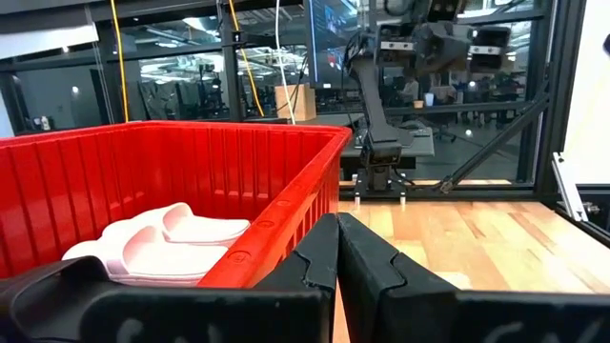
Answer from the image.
### Less than 100 centimetres between the lens and the spot at pixel (x=97, y=141)?
[a] Yes
[b] No
[a]

### What's the depth of the spot at pixel (x=51, y=123) in this frame?
[a] 702.4 centimetres
[b] 1170.0 centimetres
[c] 421.7 centimetres
[d] 1948.8 centimetres
[c]

### Estimate how far from the lens the spot at pixel (x=30, y=297) is.
[a] 8.5 centimetres
[b] 32.7 centimetres
[c] 13.3 centimetres
[d] 20.9 centimetres
[b]

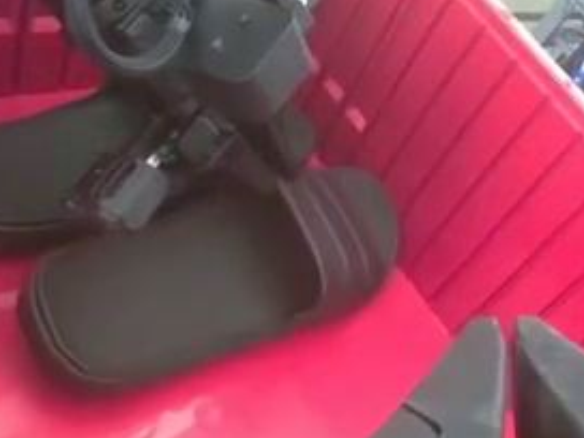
### Less than 20 centimetres between the lens and the spot at pixel (x=514, y=159)?
[a] Yes
[b] No
[b]

### What's the depth of the spot at pixel (x=147, y=26) in this frame?
[a] 15.6 centimetres
[b] 7.2 centimetres
[c] 72.6 centimetres
[d] 33.7 centimetres
[d]

### Estimate how far from the lens the spot at pixel (x=552, y=428) is.
[a] 3.7 centimetres
[b] 7.3 centimetres
[c] 1.0 centimetres
[d] 1.9 centimetres
[b]

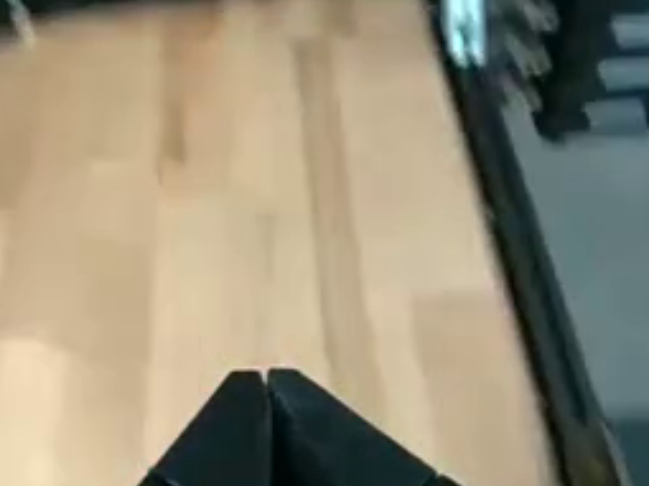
### Less than 30 centimetres between the lens and the spot at pixel (x=240, y=159)?
[a] No
[b] Yes
[a]

### What's the depth of the spot at pixel (x=548, y=118) in this frame?
[a] 25.4 centimetres
[b] 44.2 centimetres
[c] 77.0 centimetres
[c]

### Estimate how far from the lens the spot at pixel (x=324, y=54) is.
[a] 60.3 centimetres
[b] 87.0 centimetres
[a]

